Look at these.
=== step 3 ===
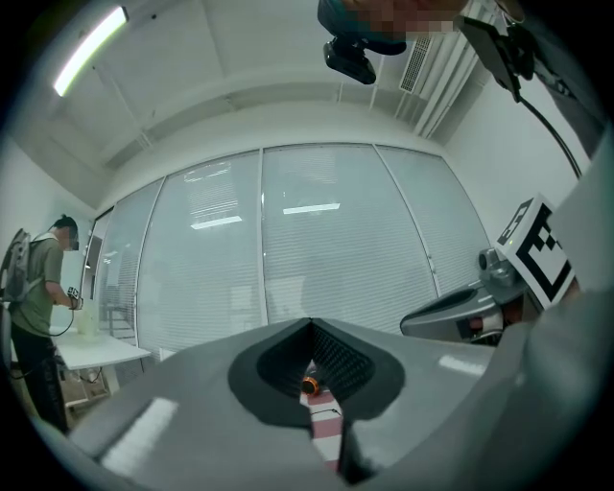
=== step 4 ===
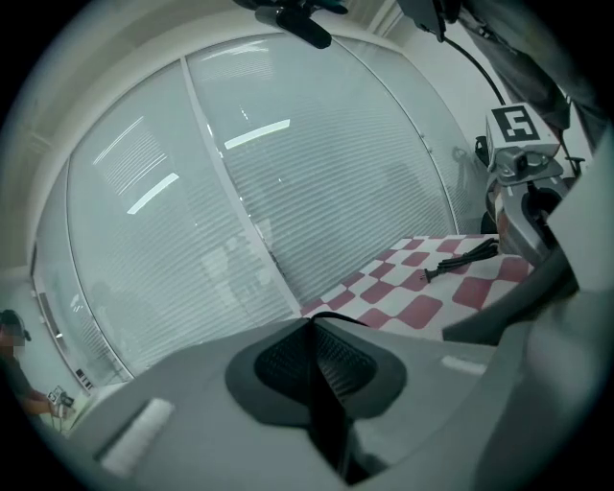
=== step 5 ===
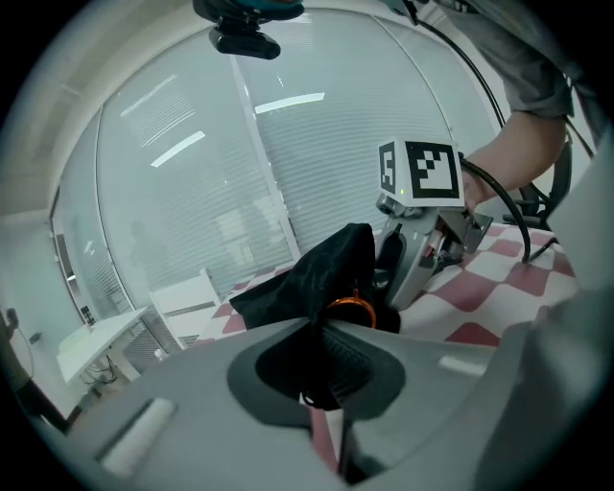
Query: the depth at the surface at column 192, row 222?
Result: Roughly 0.500 meters.
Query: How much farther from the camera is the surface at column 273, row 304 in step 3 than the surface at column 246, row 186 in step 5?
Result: 0.229 meters.
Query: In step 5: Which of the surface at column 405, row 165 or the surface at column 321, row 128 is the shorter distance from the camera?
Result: The surface at column 405, row 165.
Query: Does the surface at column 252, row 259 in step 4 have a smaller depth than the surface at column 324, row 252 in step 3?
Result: Yes.
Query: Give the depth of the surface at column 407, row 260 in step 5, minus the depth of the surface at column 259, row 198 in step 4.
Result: -0.324 meters.
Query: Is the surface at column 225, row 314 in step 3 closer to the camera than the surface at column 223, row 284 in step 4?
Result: No.
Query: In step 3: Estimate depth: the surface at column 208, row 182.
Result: Roughly 1.009 meters.
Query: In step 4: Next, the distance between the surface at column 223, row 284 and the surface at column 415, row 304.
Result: Roughly 0.551 meters.
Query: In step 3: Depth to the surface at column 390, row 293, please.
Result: Roughly 0.730 meters.
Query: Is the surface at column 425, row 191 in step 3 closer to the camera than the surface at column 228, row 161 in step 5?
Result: No.
